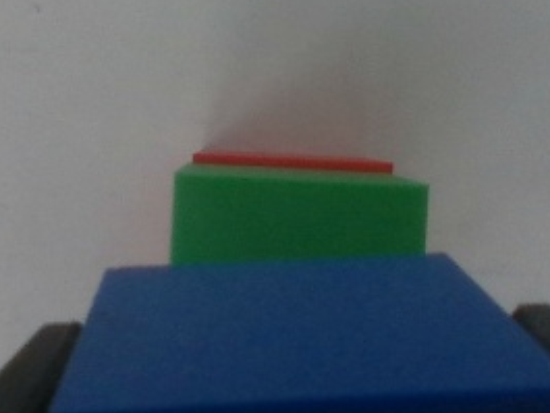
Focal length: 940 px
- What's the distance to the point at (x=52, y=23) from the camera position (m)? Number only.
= 0.281
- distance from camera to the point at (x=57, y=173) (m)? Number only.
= 0.284
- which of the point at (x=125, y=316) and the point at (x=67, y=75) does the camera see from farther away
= point at (x=67, y=75)
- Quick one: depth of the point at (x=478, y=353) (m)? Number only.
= 0.115
